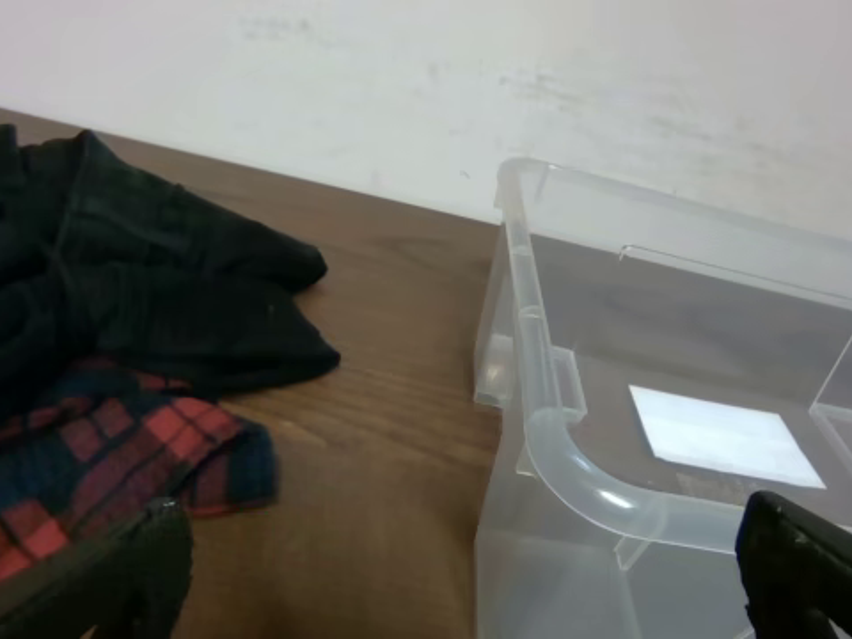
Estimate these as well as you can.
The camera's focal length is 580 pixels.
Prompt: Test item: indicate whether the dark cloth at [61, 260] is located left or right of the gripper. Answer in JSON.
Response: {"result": "left"}

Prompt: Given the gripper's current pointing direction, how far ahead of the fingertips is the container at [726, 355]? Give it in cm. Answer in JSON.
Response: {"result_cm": 30.5}

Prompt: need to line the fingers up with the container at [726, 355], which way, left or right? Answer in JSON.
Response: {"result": "right"}

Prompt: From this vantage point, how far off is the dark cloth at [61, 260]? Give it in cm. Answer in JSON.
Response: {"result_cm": 24.6}

